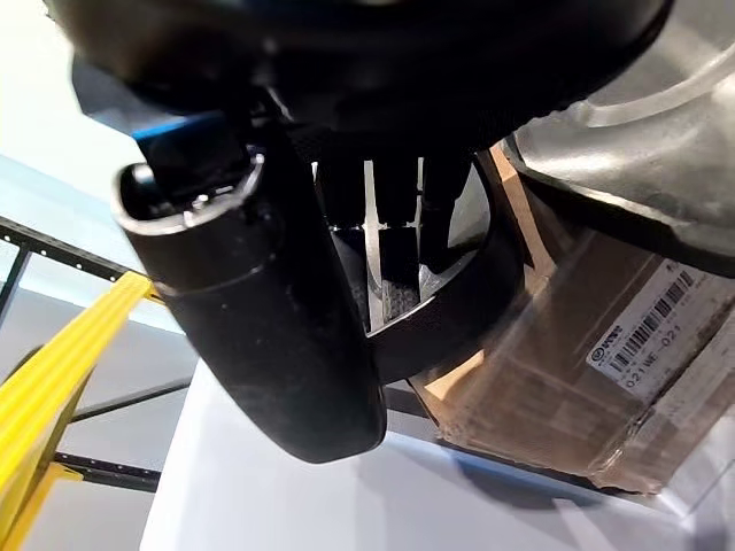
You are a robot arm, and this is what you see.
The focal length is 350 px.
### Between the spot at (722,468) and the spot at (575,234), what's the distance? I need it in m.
0.148

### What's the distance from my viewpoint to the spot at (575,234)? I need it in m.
0.118

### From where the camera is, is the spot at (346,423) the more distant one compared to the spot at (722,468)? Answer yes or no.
No.

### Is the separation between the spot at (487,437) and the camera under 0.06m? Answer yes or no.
No.

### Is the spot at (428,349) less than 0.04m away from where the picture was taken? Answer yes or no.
No.

